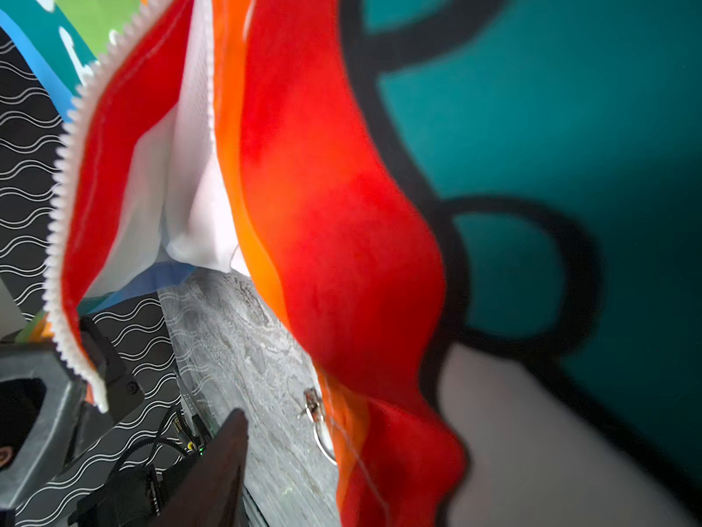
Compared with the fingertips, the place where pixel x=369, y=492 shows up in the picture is lower.
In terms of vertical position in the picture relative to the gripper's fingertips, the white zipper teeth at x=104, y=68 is further up.
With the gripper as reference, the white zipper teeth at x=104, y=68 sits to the left.
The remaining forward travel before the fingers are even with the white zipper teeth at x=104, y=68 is 3.1 cm.
